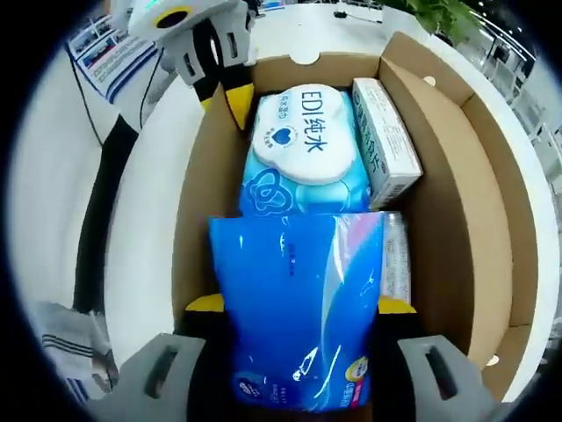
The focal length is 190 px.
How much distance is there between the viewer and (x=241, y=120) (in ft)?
0.523

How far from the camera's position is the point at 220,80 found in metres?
0.121

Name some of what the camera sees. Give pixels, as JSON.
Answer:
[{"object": "open cardboard box", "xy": [457, 202]}]

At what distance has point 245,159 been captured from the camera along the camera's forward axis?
7.33 inches

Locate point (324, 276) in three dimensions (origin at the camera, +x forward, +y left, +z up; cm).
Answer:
(7.7, -1.3, -2.7)

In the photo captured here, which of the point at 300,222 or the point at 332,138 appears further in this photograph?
the point at 332,138

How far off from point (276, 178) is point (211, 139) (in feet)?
0.189

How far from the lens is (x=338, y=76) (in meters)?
0.145

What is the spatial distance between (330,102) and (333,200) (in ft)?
0.289

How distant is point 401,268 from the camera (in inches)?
4.60

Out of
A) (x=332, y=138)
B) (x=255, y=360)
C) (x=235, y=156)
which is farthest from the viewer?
(x=235, y=156)

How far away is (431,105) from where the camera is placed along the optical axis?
10.2cm

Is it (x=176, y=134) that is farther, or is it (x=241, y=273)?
(x=176, y=134)

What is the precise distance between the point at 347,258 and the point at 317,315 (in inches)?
1.13

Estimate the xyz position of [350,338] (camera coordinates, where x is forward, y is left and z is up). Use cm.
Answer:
(7.1, -2.6, -5.9)

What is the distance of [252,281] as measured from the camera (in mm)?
81

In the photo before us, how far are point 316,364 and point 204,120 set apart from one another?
0.528 feet

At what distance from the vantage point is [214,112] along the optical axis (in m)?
0.120
